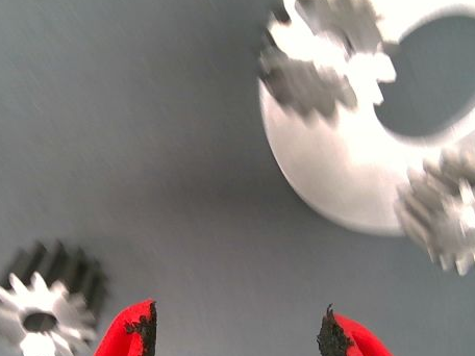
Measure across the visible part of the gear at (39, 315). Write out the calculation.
Real size ≈ 5.8 cm
Endpoints: (12, 348), (87, 259)
Size in the image = √((87 − 12)² + (348 − 259)²) = 116 px
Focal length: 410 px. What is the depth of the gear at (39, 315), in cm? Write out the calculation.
Distance = focal length × real size / size in the image = 410 × 5.8 / 116 = 20.5 cm
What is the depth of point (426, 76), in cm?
16.7
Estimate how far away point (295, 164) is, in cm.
18.0
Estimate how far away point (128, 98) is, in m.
0.17
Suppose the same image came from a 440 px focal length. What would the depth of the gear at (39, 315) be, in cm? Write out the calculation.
Distance = focal length × real size / size in the image = 440 × 5.8 / 116 = 22.0 cm
